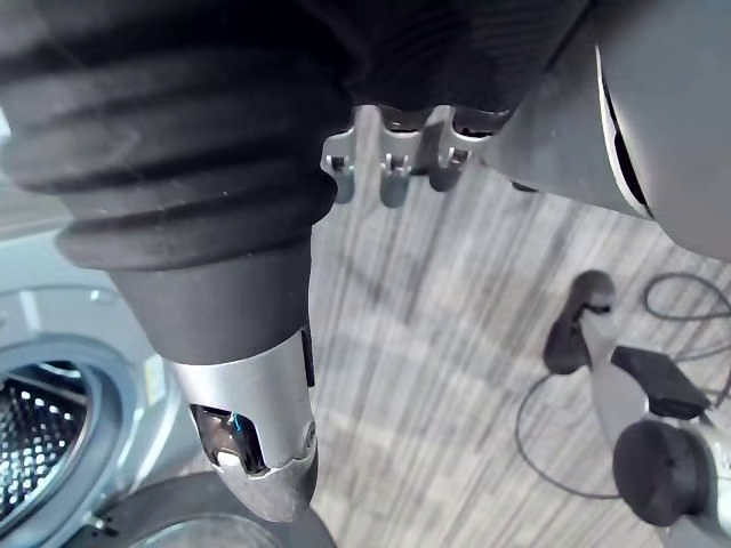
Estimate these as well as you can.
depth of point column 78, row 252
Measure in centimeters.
Approx. 4.9 centimetres
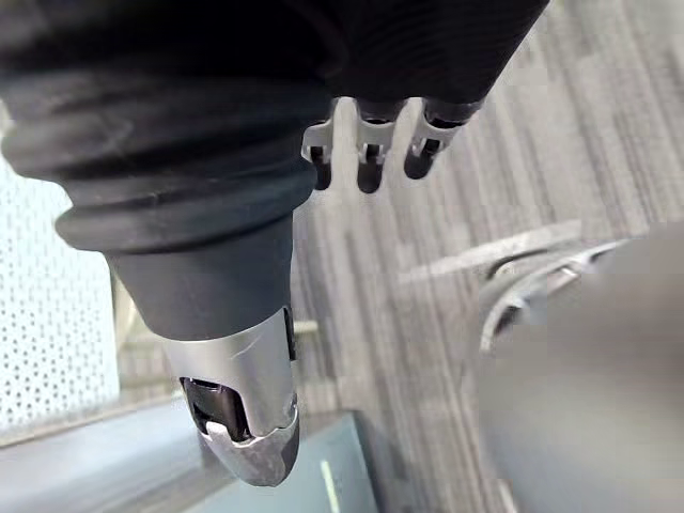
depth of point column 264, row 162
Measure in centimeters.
Approx. 5.1 centimetres
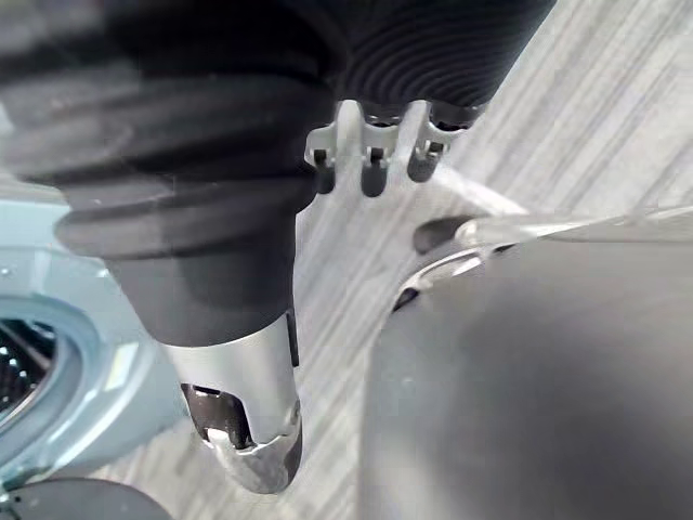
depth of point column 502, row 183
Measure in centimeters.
Approx. 49.1 centimetres
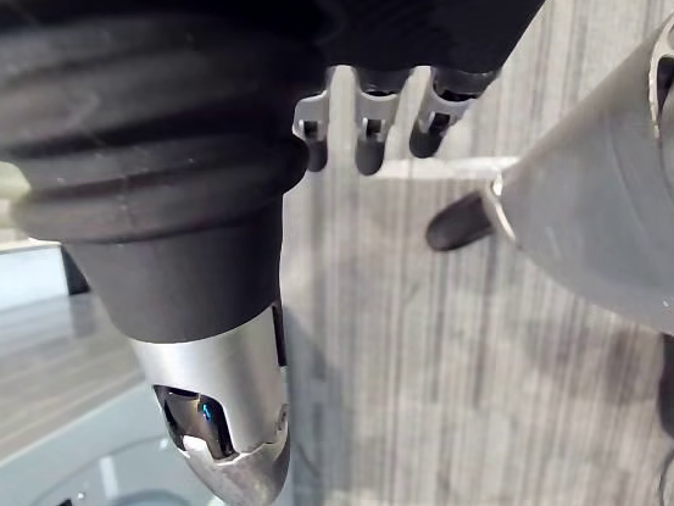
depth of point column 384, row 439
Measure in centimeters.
Approx. 68.0 centimetres
